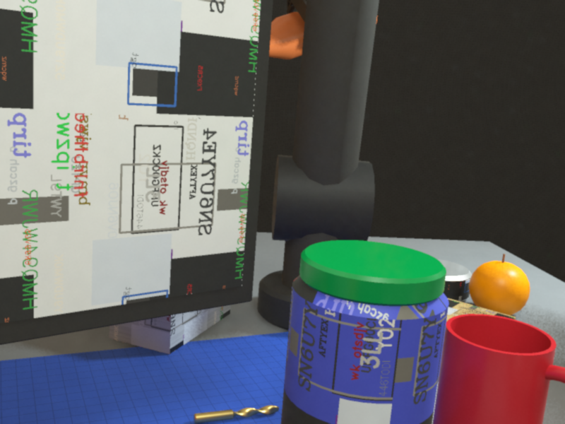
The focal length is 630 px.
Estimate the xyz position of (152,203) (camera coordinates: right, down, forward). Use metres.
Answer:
(-0.071, -0.004, 0.344)

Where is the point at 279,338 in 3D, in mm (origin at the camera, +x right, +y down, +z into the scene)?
(-3, 121, 604)

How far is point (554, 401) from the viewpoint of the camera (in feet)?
1.713

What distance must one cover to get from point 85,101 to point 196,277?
12.1 cm

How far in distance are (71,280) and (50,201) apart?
0.043 m

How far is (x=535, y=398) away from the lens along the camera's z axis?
1.362 feet

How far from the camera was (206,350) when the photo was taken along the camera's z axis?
564 mm

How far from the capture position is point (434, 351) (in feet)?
1.107

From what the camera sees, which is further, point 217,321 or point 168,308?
point 217,321

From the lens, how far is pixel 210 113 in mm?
354

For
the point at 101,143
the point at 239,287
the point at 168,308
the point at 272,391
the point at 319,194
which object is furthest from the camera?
the point at 319,194

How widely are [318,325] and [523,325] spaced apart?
0.680 feet

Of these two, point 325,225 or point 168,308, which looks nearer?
point 168,308

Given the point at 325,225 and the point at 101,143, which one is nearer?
the point at 101,143

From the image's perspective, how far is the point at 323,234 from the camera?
62.0cm

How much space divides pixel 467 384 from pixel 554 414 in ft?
0.426

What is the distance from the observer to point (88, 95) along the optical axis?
0.311m

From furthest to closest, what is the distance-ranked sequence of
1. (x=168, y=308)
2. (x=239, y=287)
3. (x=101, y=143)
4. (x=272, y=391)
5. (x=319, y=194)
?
(x=319, y=194), (x=272, y=391), (x=239, y=287), (x=168, y=308), (x=101, y=143)

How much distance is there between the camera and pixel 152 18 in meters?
0.323

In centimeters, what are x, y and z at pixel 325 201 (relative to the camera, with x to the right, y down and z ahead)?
(4.2, -1.0, 60.4)

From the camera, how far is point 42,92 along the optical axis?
0.298 m

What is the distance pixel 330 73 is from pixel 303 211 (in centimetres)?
13.2

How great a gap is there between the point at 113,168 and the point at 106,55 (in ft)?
0.187
